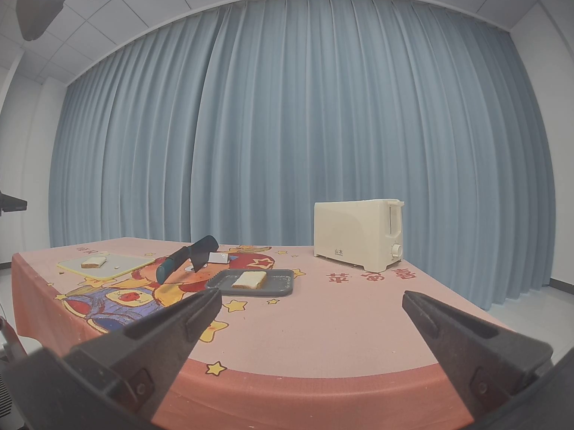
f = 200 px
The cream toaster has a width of 14.6 centimetres.
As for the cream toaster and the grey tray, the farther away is the cream toaster.
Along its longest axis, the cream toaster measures 23.4 centimetres.
